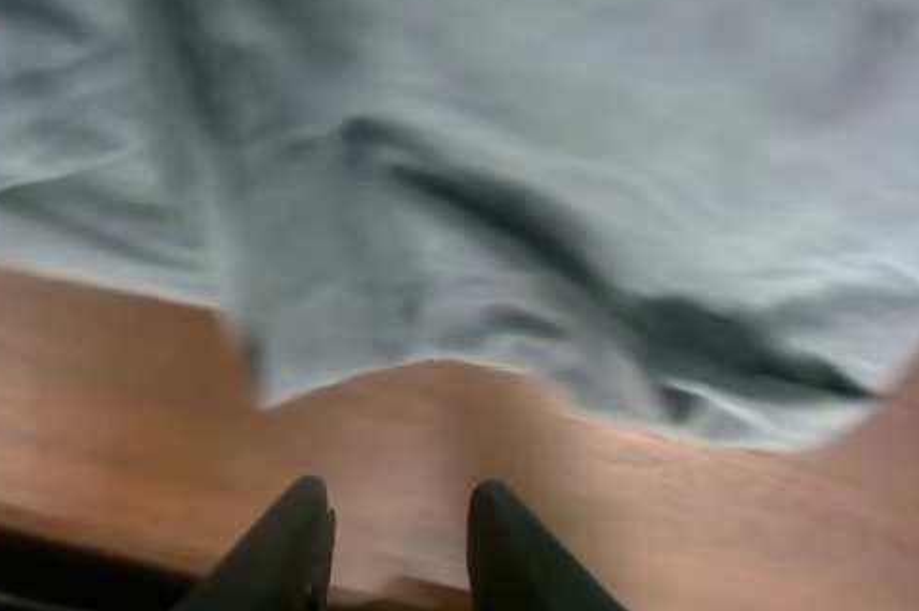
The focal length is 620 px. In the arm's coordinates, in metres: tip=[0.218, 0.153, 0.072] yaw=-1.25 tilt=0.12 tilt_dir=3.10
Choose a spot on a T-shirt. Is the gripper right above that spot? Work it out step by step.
T-shirt: pixel (556, 132)
Spot straight below the gripper: (412, 259)
Gap right in the picture ≈ 0.033 m
Gap up in the picture ≈ 0.033 m
Picture right, in the arm's axes = (cos(yaw), sin(yaw)) = (cos(-1.25), sin(-1.25)) = (0.315, -0.949)
Picture up, in the arm's axes = (-sin(yaw), cos(yaw)) = (0.949, 0.315)
Move = gap right × picture right + gap up × picture up = 0.033 × (0.315, -0.949) + 0.033 × (0.949, 0.315) = (0.042, -0.021) m
Target = tip + move = (0.218, 0.153) + (0.042, -0.021) = (0.260, 0.132) m
Distance to move = √(0.042² + (-0.021)²) = 0.047 m
Lined up (within 0.02 m)? 0.047 ≥ 0.02, so no
